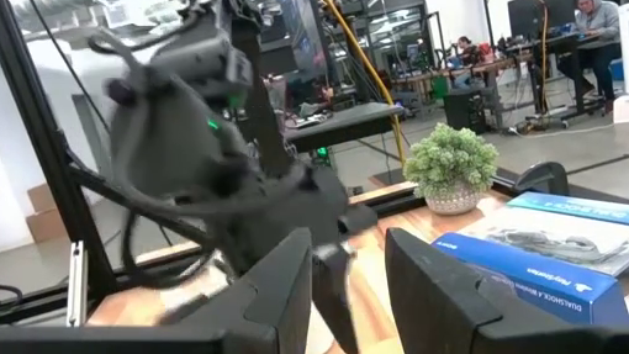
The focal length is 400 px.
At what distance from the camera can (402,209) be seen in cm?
72.8

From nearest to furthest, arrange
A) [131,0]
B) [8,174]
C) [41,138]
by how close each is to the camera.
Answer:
[41,138] → [131,0] → [8,174]

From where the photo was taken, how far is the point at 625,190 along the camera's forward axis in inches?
86.47

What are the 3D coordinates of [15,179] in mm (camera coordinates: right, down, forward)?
(-3092, 26, 4114)

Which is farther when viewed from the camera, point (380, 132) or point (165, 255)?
point (380, 132)

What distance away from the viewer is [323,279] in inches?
12.00

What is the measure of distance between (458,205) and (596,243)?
0.281 meters

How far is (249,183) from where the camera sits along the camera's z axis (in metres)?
0.288

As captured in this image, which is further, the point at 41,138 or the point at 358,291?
the point at 41,138

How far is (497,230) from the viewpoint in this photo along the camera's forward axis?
16.78 inches

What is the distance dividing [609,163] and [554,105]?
4.308ft

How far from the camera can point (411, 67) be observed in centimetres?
478.9

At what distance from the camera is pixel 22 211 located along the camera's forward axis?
13.629 ft

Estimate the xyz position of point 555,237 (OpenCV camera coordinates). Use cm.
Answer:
(23.3, 5.8, 38.3)

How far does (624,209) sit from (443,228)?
0.255 m

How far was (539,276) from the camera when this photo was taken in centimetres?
32.5

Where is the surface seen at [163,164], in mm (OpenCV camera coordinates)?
(-87, -7, 231)

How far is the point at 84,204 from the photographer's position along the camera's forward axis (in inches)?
26.65

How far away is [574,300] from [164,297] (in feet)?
1.811

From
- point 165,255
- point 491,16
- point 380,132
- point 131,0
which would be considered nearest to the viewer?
point 165,255

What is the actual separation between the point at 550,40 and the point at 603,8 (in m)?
0.503

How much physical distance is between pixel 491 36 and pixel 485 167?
467.3 cm

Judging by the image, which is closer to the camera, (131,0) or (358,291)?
(358,291)
